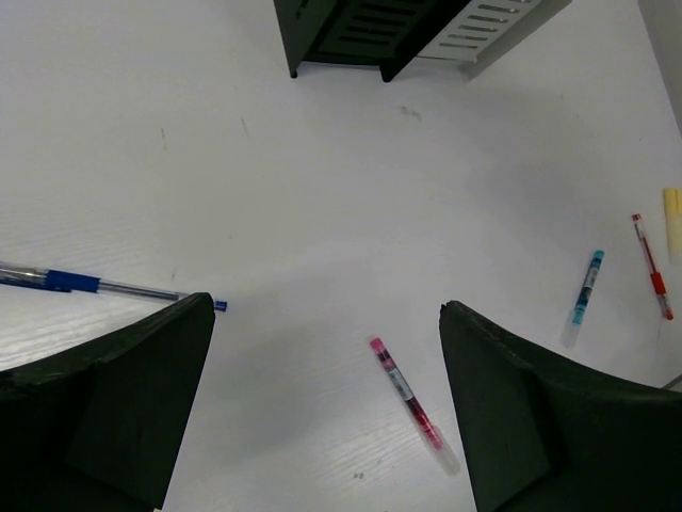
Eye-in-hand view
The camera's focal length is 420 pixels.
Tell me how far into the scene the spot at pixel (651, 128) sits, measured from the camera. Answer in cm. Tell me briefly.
The spot at pixel (651, 128) is at a depth of 64.1 cm.

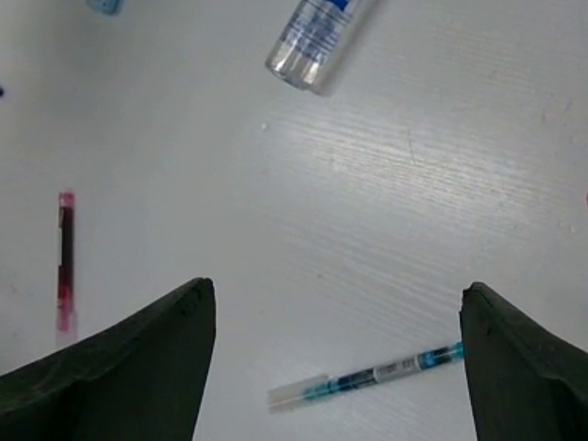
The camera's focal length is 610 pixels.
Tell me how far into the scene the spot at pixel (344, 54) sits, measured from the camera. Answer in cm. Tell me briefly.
The spot at pixel (344, 54) is at a depth of 38.1 cm.

